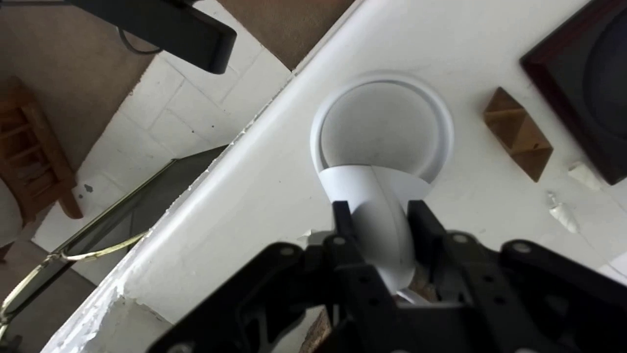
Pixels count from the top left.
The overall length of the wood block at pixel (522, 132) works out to 0.060 metres.
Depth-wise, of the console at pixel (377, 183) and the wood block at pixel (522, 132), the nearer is the console.
